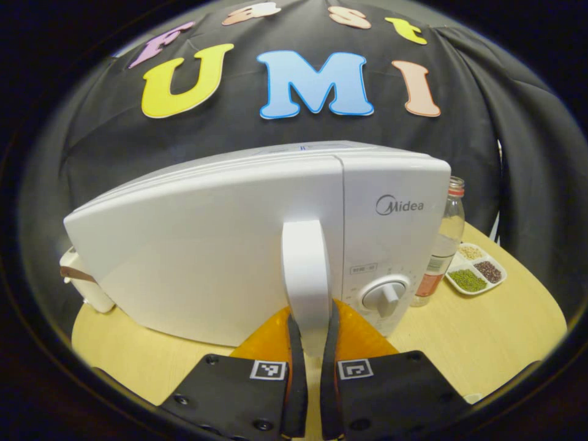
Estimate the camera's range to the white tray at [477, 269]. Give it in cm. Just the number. 25.8
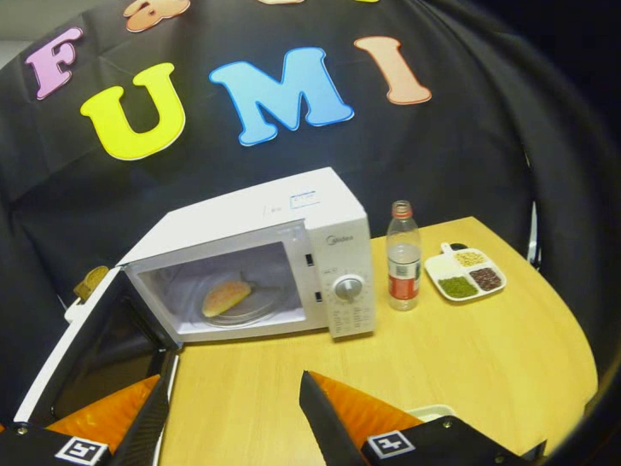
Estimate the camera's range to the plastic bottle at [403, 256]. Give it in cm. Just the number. 43.5
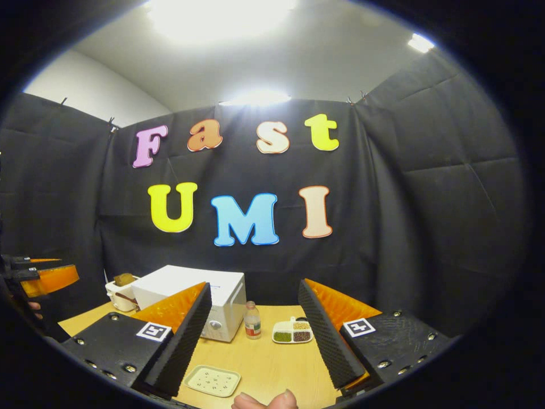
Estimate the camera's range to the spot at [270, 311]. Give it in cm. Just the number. 71.0
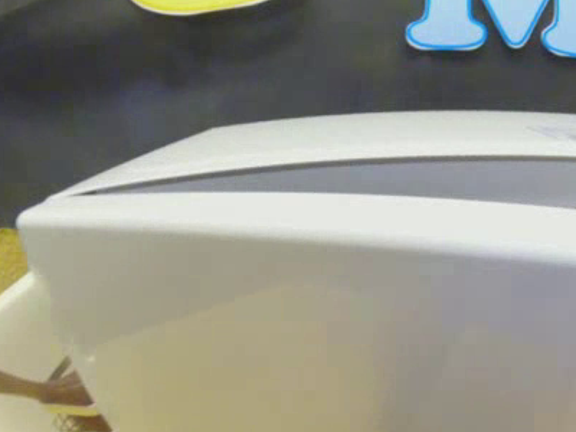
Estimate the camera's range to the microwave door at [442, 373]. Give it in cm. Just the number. 11.5
